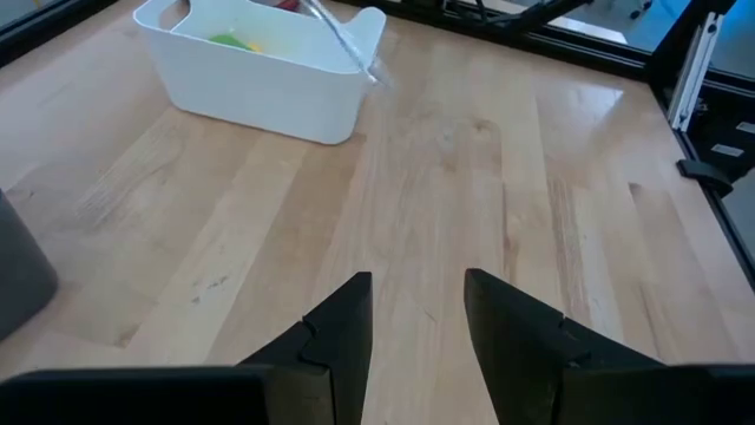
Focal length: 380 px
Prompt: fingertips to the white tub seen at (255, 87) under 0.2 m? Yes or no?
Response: No.

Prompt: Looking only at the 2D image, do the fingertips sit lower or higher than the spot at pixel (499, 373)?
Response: Higher.

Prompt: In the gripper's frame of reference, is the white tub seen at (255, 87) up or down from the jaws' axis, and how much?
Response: 0.047 m up.

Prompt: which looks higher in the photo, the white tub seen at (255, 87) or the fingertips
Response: The white tub seen at (255, 87).

